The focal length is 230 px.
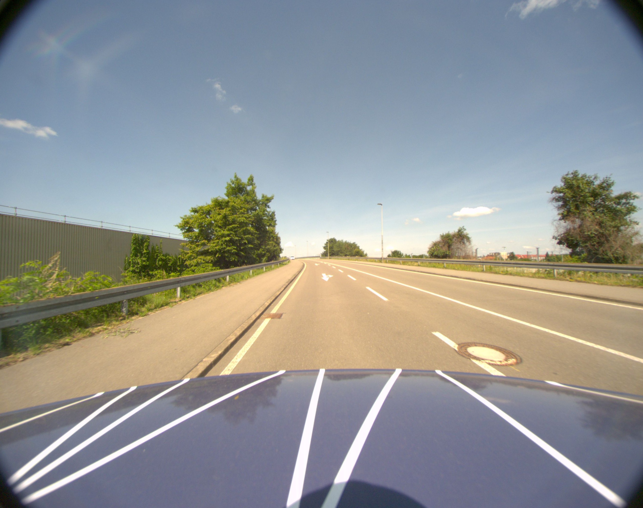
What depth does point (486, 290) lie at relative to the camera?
8862 millimetres

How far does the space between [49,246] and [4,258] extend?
283cm

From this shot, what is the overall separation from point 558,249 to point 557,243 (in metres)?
0.50

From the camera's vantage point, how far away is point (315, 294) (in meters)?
9.52

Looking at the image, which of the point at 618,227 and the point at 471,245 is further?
the point at 471,245

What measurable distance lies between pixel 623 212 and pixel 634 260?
2174 millimetres

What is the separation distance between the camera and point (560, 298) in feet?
23.6

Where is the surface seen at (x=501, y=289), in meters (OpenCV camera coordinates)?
(7.19, 1.33, 9.08)

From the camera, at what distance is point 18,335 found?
3240mm

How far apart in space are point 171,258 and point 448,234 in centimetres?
3655

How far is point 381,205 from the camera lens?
30.5 metres

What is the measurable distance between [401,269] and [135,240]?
31204 millimetres

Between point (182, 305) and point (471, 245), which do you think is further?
point (471, 245)

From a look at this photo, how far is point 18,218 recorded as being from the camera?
18027mm

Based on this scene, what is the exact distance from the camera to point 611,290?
7709 mm

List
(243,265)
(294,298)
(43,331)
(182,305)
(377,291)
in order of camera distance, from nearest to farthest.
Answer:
(43,331), (182,305), (294,298), (377,291), (243,265)

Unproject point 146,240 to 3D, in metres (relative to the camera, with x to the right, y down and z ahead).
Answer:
(-22.95, -2.14, 29.45)

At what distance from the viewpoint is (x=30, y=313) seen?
3348mm

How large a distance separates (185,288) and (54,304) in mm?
3501

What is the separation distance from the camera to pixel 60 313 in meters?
3.80

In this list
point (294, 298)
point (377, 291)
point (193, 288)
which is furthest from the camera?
point (377, 291)

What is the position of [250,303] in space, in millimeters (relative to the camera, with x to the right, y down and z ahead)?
(-2367, 1555, 7419)

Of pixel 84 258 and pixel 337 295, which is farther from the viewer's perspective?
pixel 84 258
